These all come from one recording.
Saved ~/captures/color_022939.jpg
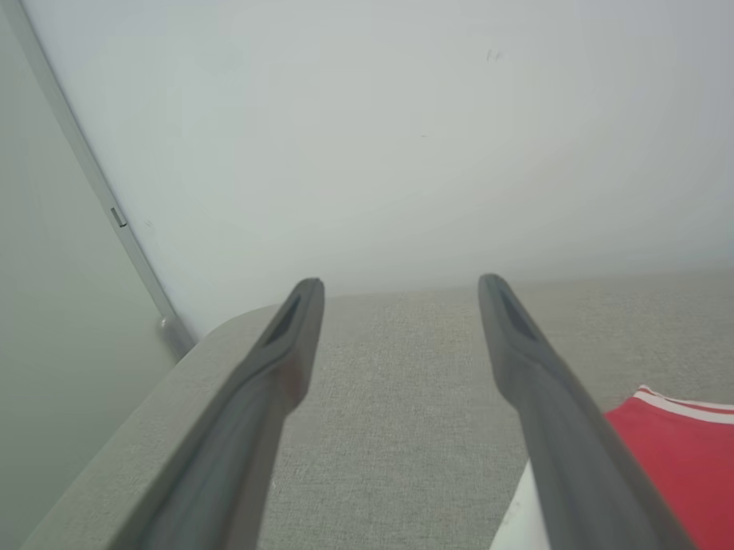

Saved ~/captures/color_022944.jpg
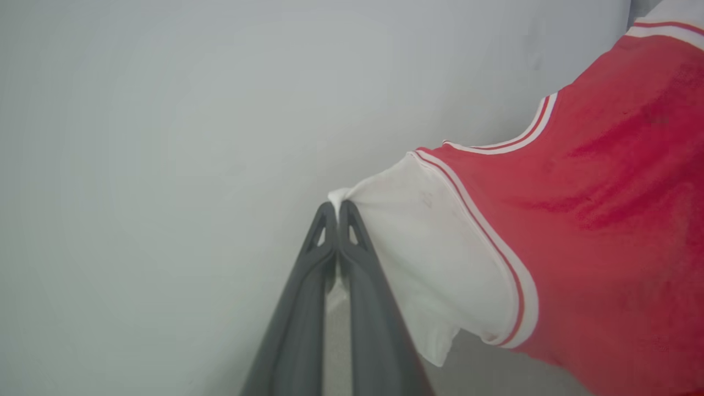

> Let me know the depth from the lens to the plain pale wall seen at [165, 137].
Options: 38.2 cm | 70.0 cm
38.2 cm
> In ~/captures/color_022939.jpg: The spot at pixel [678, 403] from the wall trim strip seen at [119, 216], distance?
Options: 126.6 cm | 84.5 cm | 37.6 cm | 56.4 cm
84.5 cm
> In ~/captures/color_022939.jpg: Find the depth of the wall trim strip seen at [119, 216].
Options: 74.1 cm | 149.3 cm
74.1 cm
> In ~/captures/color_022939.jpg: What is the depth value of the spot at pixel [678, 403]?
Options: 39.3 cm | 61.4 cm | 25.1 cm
25.1 cm
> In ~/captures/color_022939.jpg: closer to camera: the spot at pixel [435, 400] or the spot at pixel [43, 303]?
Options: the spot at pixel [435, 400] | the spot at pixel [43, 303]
the spot at pixel [435, 400]
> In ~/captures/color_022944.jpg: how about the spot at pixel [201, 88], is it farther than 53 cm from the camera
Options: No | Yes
No
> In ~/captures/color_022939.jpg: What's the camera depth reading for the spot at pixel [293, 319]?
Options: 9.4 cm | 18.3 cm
9.4 cm
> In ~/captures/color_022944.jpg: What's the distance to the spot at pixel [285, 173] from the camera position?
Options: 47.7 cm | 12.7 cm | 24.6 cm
47.7 cm
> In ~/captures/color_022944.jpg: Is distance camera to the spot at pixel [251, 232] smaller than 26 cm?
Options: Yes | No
No
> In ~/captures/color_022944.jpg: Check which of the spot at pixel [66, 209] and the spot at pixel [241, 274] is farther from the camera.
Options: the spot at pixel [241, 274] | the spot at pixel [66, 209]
the spot at pixel [241, 274]
